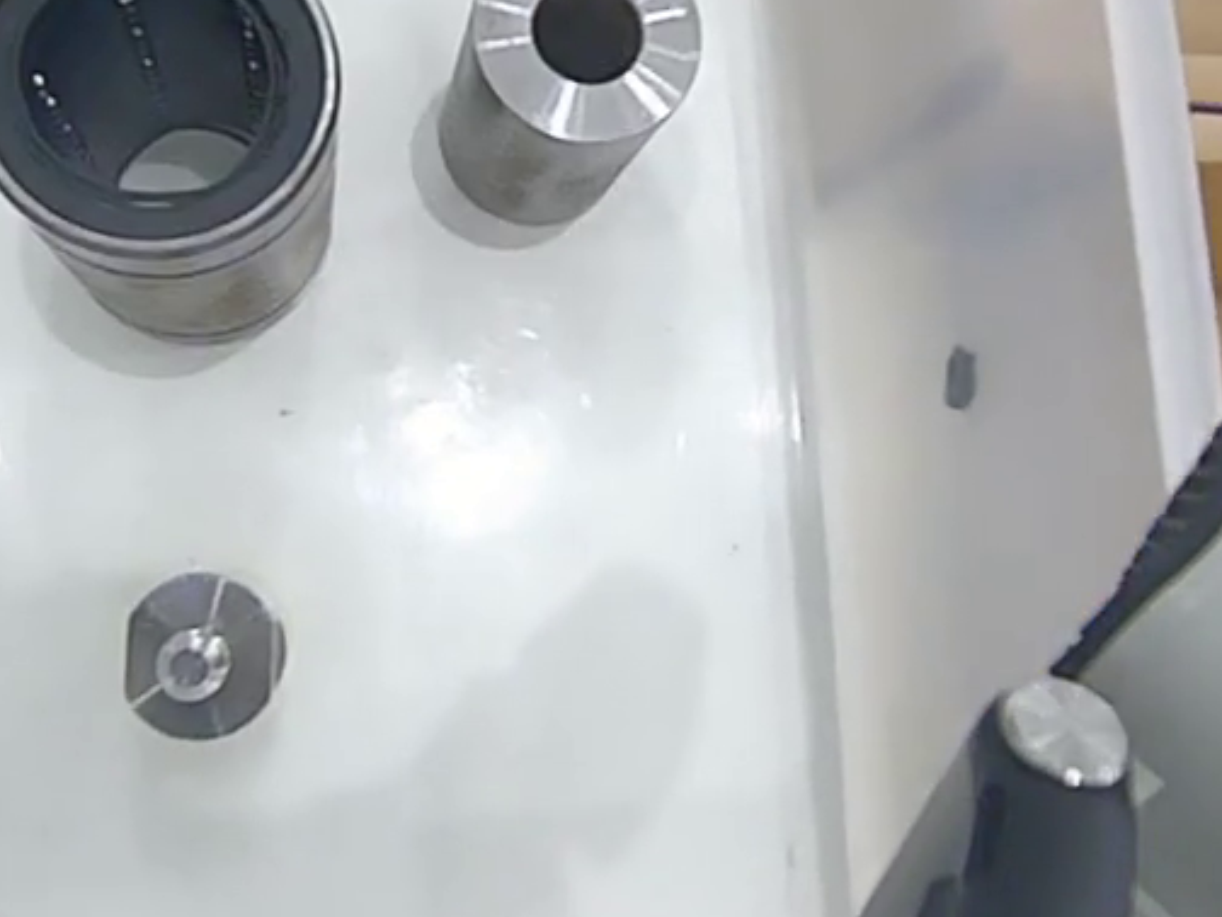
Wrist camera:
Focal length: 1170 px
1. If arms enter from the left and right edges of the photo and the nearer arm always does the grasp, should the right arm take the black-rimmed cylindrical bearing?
no
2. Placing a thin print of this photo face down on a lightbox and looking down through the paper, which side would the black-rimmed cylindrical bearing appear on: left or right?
right
